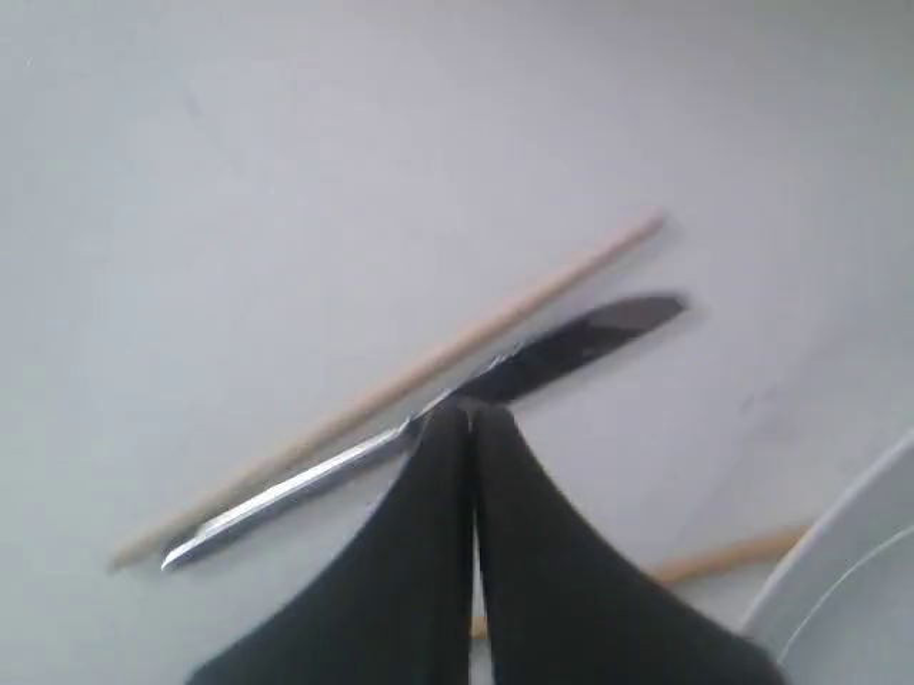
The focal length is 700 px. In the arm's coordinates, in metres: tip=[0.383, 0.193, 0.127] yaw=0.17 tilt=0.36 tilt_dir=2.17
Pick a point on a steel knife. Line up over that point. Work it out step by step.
Steel knife: pixel (564, 354)
Going straight down, the gripper lands at: (510, 397)
Error right in the image ~ 0.019 m
Error up in the image ~ 0.016 m
Image right, in the arm's axes = (cos(yaw), sin(yaw)) = (cos(0.17), sin(0.17)) = (0.986, 0.169)
Image up, in the arm's axes = (-sin(yaw), cos(yaw)) = (-0.169, 0.986)
Move = error right * image right + error up * image up = 0.019 * (0.986, 0.169) + 0.016 * (-0.169, 0.986) = (0.016, 0.019) m
Target = tip + move = (0.383, 0.193) + (0.016, 0.019) = (0.399, 0.212) m
Distance to move = sqrt(0.016**2 + 0.019**2) = 0.025 m
Already lined up (within 0.02 m)? 0.025 >= 0.02, so no
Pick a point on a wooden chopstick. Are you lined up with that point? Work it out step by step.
Wooden chopstick: pixel (400, 381)
Going straight down, the gripper lands at: (510, 397)
Error right in the image ~ -0.040 m
Error up in the image ~ 0.005 m
Image right, in the arm's axes = (cos(yaw), sin(yaw)) = (cos(0.17), sin(0.17)) = (0.986, 0.169)
Image up, in the arm's axes = (-sin(yaw), cos(yaw)) = (-0.169, 0.986)
Move = error right * image right + error up * image up = -0.040 * (0.986, 0.169) + 0.005 * (-0.169, 0.986) = (-0.040, -0.002) m
Target = tip + move = (0.383, 0.193) + (-0.040, -0.002) = (0.343, 0.191) m
Distance to move = sqrt((-0.040)**2 + (-0.002)**2) = 0.040 m
Lined up (within 0.02 m)? 0.040 >= 0.02, so no
